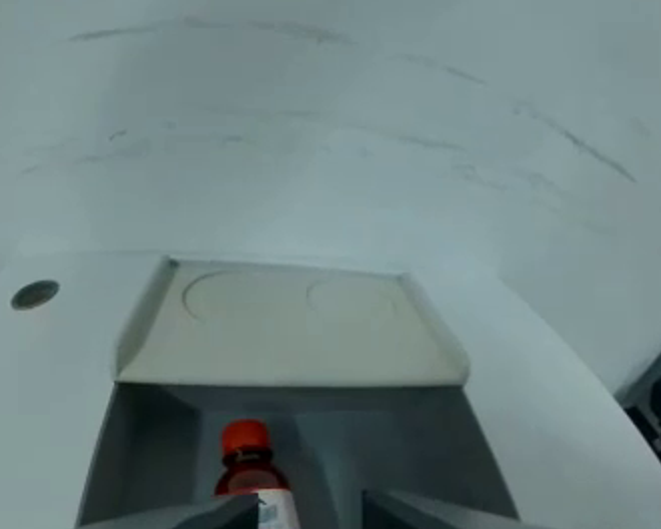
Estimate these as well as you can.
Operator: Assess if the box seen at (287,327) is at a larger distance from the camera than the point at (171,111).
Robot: No.
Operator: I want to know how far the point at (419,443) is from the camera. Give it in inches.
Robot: Somewhere near 7.8 inches.
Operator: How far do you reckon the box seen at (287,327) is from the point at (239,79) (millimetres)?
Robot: 307 millimetres
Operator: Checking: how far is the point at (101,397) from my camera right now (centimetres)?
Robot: Roughly 17.6 centimetres.
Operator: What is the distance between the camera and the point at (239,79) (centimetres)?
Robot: Close to 33.5 centimetres.
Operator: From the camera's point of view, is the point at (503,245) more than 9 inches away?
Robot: Yes.
